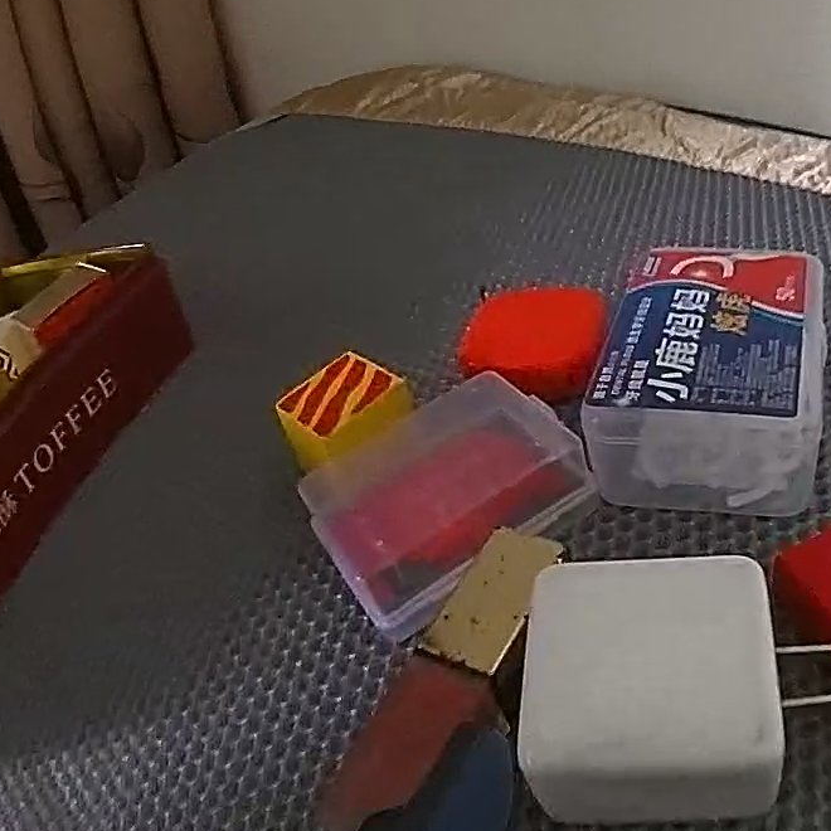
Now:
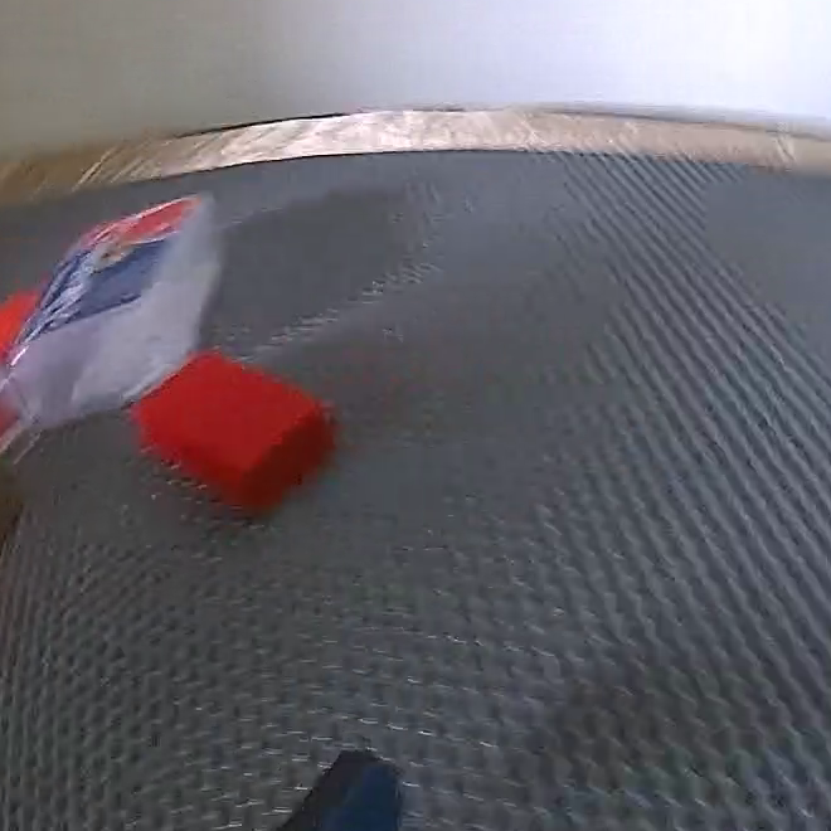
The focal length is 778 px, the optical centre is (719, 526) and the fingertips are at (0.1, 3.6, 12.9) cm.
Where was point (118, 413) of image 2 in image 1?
[713, 519]
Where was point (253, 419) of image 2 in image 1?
out of view
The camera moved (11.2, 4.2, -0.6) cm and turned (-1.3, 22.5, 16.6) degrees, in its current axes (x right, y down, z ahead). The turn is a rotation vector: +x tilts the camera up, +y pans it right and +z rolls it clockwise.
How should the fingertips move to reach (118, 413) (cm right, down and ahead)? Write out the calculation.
In image 1: (713, 519)
Lens distortion: too large to triangulate
Estimated depth ≈ 19.2 cm
Right of the camera ≈ -19.2 cm
Down from the camera ≈ -3.6 cm
Offset = (right, down, depth) - fingertips = (-19.2, -3.6, 19.2) - (0.1, 3.6, 12.9) = (-19.3, -7.2, 6.3) cm
Between the fingers? no
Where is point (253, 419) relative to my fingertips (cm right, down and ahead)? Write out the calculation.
In image 1: out of view, so can't triangulate
Estimated depth ≈ 18.0 cm
Right of the camera ≈ -12.5 cm
Down from the camera ≈ -2.9 cm
Offset = (right, down, depth) - fingertips = (-12.5, -2.9, 18.0) - (0.1, 3.6, 12.9) = (-12.6, -6.5, 5.1) cm
Between the fingers? no
